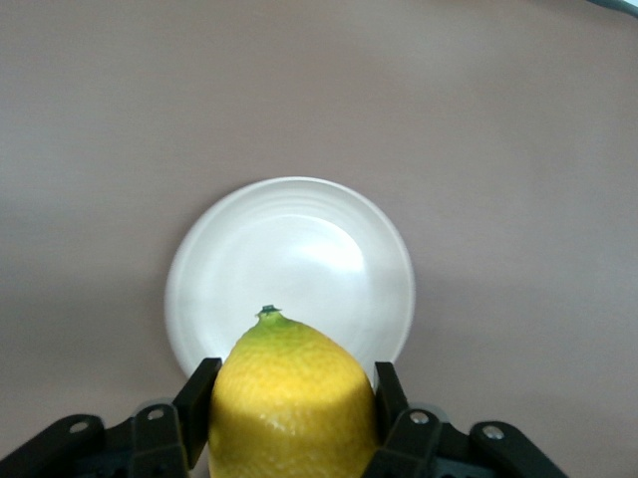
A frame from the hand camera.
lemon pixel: [289, 399]
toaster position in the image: not in frame
